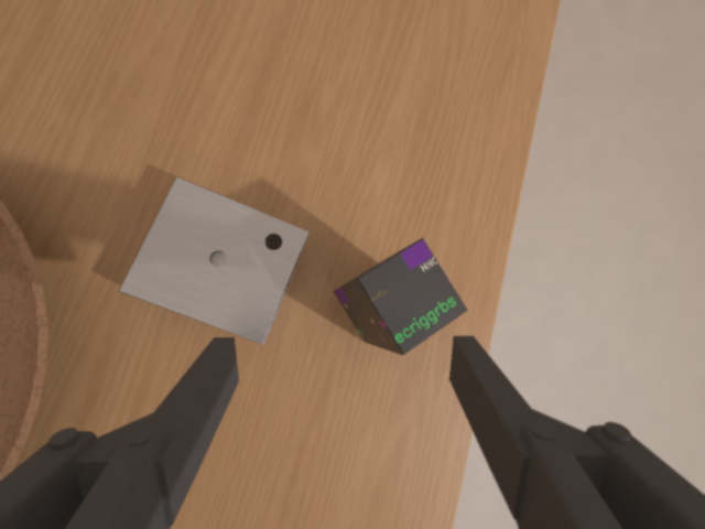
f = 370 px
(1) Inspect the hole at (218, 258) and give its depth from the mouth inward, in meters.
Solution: 0.005
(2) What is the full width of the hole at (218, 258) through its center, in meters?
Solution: 0.008
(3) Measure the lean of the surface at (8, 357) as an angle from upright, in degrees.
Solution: 60
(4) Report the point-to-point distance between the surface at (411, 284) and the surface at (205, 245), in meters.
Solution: 0.110
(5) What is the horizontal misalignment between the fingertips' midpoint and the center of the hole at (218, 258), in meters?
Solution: 0.070
